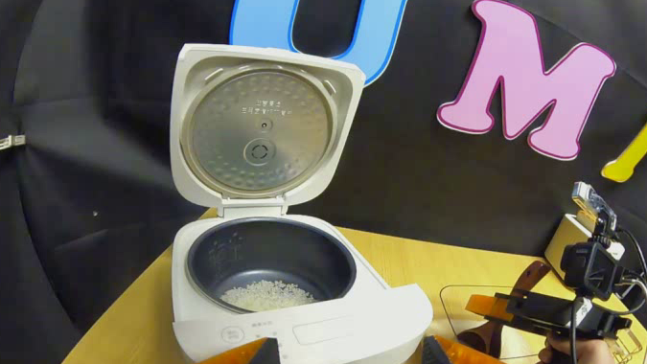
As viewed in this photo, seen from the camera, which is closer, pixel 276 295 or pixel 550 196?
pixel 276 295

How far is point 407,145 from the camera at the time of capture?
581mm

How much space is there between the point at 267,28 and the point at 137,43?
28.3 centimetres

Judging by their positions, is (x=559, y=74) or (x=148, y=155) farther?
(x=148, y=155)

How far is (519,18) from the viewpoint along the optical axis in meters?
0.395

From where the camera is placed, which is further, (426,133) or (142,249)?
(142,249)

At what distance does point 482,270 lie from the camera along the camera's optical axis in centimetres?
64.6

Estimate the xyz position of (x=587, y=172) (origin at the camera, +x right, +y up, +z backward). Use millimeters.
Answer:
(627, 42, -538)

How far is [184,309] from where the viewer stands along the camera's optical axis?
0.242 metres

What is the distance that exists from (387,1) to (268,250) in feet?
1.644

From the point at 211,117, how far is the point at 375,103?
30.3cm

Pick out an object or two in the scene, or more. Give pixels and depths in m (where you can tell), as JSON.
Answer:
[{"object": "spoon", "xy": [479, 340]}, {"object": "little rice", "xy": [267, 296], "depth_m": 0.417}, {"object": "white rice cooker", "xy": [301, 331], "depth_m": 0.202}]

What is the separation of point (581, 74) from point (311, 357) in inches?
27.30

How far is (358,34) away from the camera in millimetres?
466

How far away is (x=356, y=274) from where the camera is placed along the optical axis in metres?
0.343

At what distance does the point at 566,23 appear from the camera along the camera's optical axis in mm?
374

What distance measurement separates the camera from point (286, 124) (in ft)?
1.321

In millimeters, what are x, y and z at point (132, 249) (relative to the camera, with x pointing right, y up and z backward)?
(-524, -193, -701)
